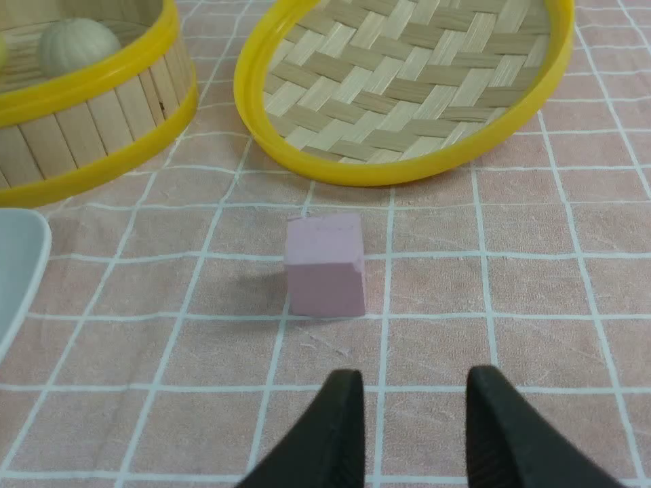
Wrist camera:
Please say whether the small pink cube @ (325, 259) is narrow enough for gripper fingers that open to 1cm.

no

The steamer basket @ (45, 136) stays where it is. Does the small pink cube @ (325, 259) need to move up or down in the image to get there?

up

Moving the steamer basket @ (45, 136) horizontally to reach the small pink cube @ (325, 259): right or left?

right

